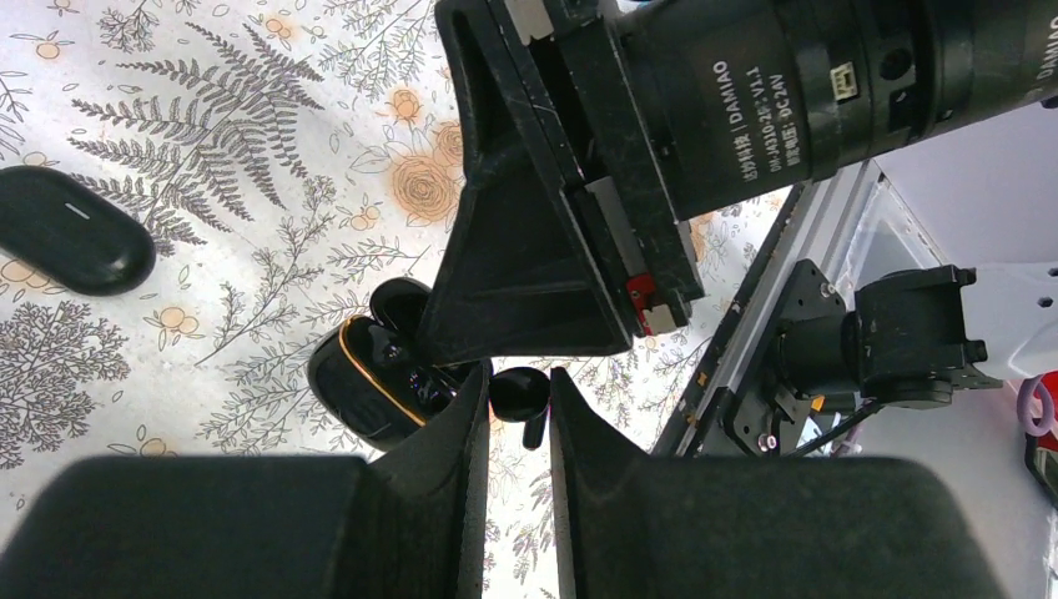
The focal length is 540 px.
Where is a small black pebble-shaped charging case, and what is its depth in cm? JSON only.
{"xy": [67, 231], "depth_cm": 22.4}
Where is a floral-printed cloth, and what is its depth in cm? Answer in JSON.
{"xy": [251, 117], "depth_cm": 29.2}
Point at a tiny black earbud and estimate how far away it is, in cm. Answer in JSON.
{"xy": [519, 387], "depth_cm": 14.9}
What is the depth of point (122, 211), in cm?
25.4
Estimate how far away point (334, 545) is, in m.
0.033
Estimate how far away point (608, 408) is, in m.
0.367
